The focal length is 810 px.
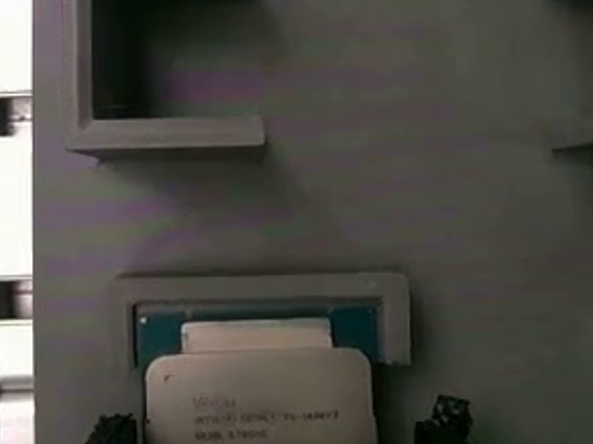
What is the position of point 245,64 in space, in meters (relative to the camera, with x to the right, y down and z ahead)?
(-0.011, -0.033, 0.168)

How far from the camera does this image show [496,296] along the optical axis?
17.4cm

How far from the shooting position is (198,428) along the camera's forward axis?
0.509 feet

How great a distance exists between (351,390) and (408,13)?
78 millimetres

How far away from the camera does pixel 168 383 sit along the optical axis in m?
0.155

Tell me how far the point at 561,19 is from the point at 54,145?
110mm

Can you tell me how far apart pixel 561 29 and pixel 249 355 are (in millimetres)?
94

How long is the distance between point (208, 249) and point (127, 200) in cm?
2.0

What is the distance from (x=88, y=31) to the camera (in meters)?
0.128

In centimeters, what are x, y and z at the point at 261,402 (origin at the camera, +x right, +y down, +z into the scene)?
(-0.7, 3.4, 15.6)

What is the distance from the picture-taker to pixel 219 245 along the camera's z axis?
17.0cm

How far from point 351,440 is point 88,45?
3.42 inches

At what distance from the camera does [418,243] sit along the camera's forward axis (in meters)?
0.173

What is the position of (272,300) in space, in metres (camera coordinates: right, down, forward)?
(-0.005, 0.015, 0.159)

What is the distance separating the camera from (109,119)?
0.459 feet

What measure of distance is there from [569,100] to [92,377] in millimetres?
115

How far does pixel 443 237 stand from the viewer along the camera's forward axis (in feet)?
0.567

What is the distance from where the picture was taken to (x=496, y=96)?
0.564ft
